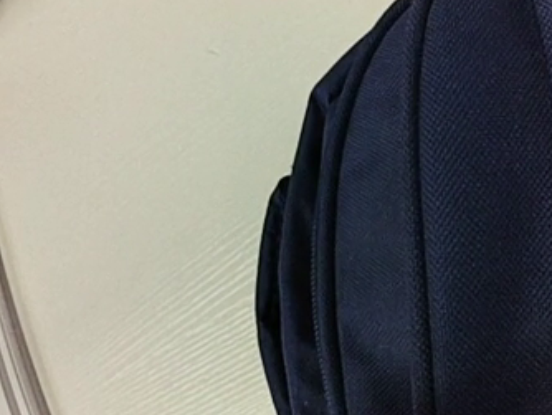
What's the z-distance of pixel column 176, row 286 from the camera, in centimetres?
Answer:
31.9 centimetres.
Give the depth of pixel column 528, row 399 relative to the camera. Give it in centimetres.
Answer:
9.9 centimetres.
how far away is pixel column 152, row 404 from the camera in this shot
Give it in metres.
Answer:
0.311 metres.
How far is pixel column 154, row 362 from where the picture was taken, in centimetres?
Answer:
31.5 centimetres.
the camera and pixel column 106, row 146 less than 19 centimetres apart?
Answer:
No.
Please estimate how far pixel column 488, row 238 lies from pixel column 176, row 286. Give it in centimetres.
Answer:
23.7 centimetres.
